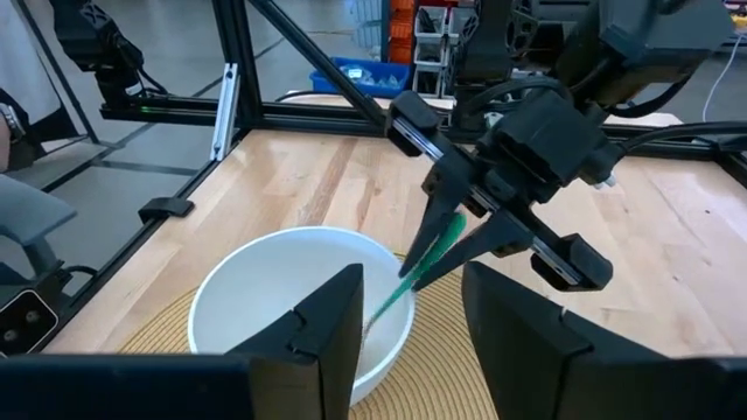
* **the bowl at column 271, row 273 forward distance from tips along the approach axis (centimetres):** 18.1
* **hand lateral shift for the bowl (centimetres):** 9.8 to the left
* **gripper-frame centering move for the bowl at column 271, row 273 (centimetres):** 9.8 to the left and 10.3 down
